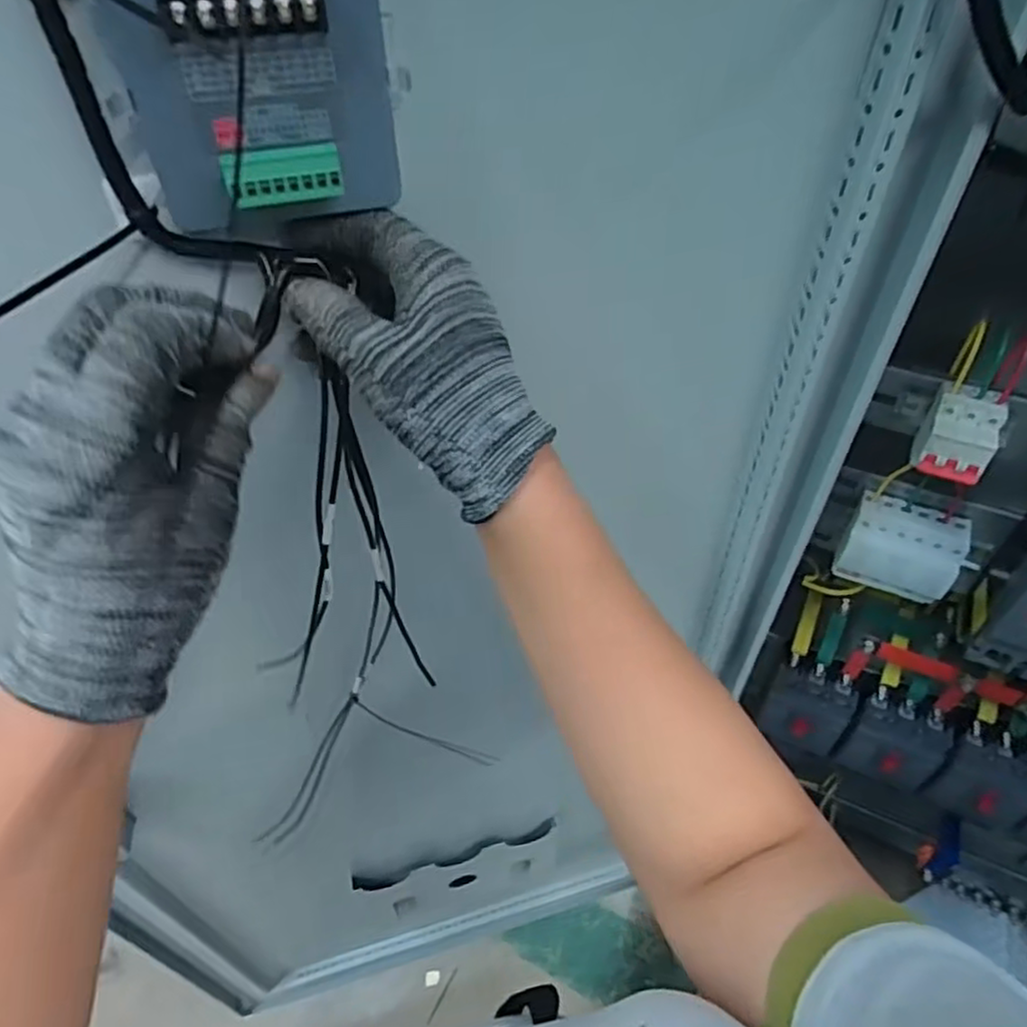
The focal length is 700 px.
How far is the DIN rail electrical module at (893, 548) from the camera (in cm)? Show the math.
Endpoints: (847, 529), (962, 566)
Actual span: about 13.6 cm
Apparent span = sqrt((962 - 847)^2 + (566 - 529)^2) = 121 px
Distance = focal length * actual span / apparent span = 700 * 13.6 / 121 = 78.7 cm
